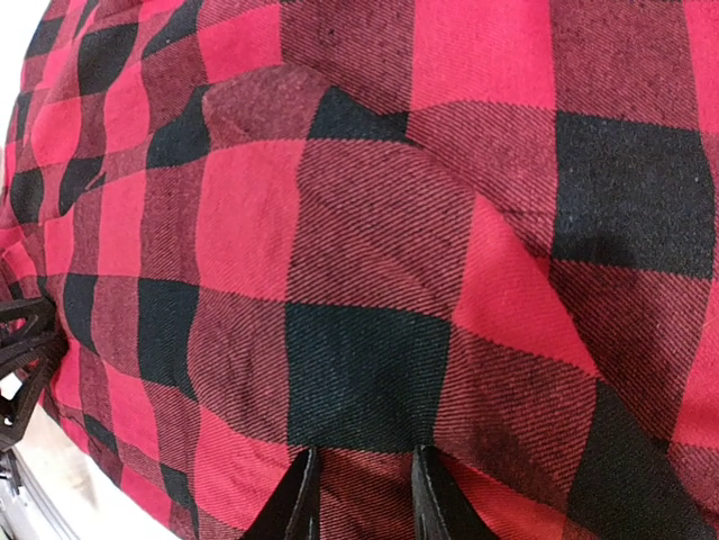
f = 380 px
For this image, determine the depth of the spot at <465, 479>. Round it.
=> 3 in
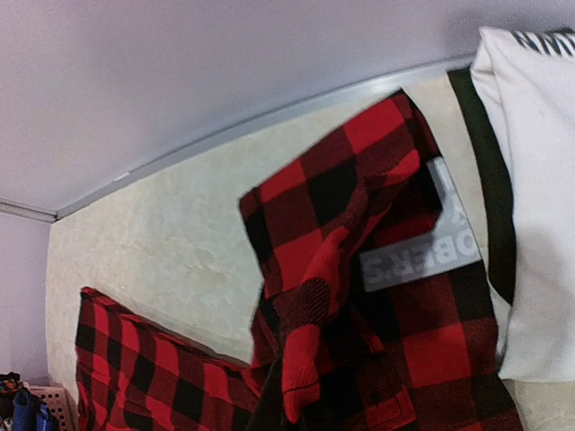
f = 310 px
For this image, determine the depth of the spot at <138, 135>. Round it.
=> 12 in
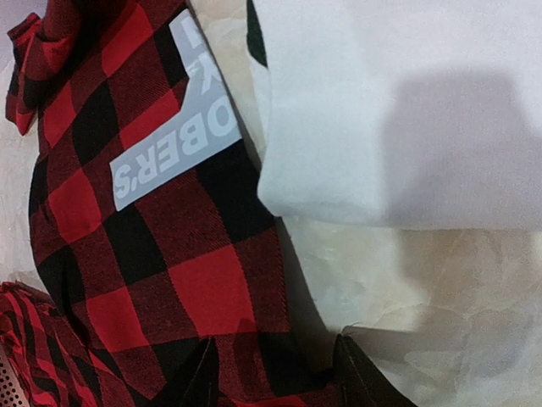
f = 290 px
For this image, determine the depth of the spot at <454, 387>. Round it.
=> 3 in
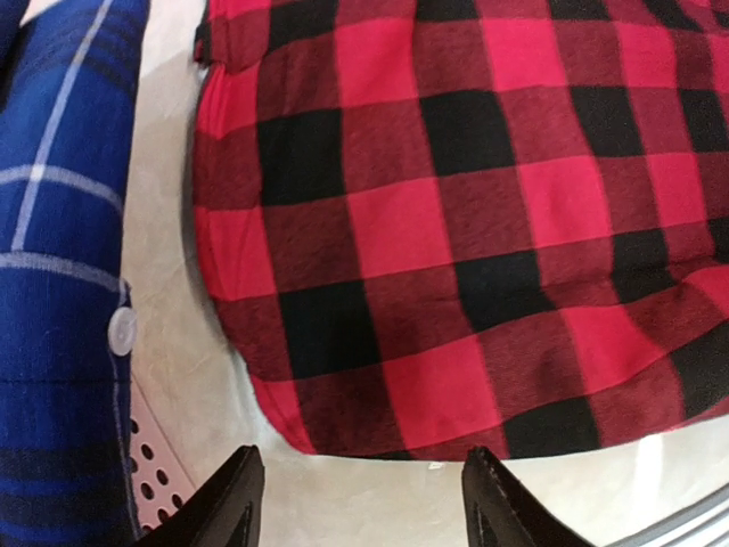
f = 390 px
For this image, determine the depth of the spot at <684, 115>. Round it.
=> 6 in
